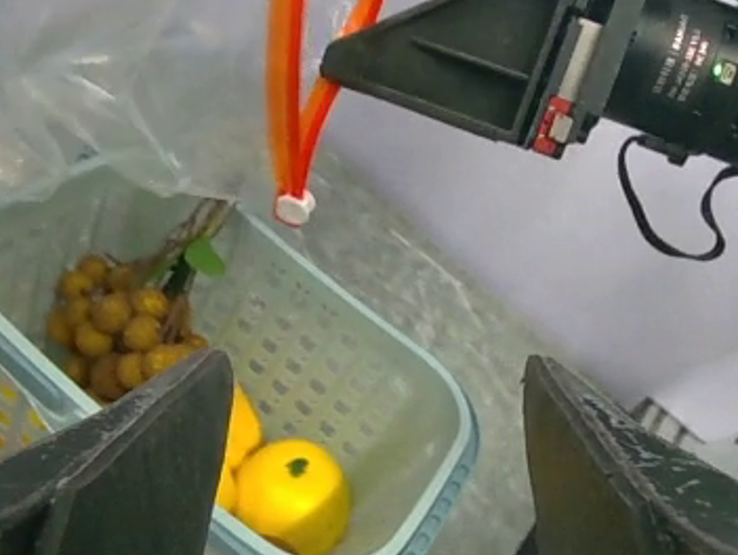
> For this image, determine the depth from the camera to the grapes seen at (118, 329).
0.485 m
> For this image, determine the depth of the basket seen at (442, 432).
0.499 m
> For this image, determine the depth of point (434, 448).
0.499 m
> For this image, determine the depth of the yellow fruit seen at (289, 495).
0.520 m
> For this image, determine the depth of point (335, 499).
0.532 m
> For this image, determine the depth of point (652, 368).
0.916 m
